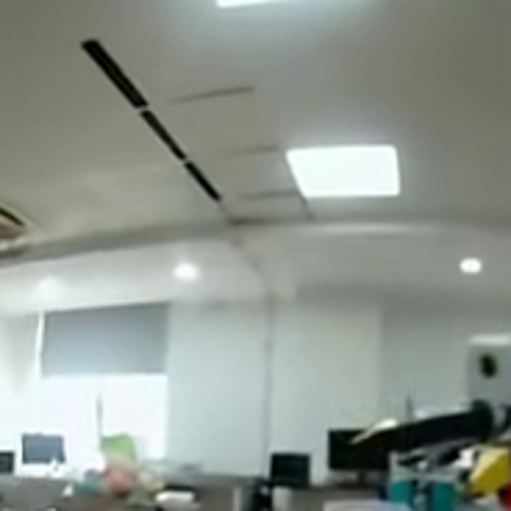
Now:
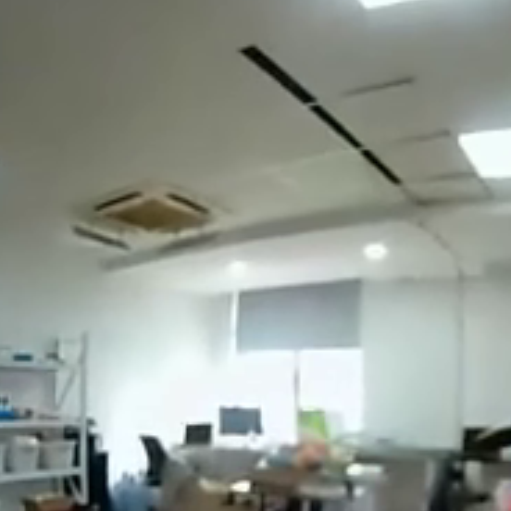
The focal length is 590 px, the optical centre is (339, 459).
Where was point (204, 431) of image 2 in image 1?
[6, 459]
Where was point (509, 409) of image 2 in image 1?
[317, 434]
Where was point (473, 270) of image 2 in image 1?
[285, 294]
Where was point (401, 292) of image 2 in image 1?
[210, 316]
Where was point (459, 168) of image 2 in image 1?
[282, 186]
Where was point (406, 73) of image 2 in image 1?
[245, 81]
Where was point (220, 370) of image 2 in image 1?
[23, 395]
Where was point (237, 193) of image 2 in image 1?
[54, 204]
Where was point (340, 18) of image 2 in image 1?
[191, 15]
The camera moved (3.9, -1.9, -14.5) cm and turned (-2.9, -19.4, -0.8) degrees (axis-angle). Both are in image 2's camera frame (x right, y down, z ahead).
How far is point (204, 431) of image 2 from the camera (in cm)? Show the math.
Match in image 1: (6, 459)
Lens distortion: too large to triangulate
Depth by eye ~ 560.6 cm
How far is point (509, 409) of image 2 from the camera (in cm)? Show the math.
Match in image 1: (317, 434)
Lens distortion: too large to triangulate
Depth by eye ~ 468.5 cm
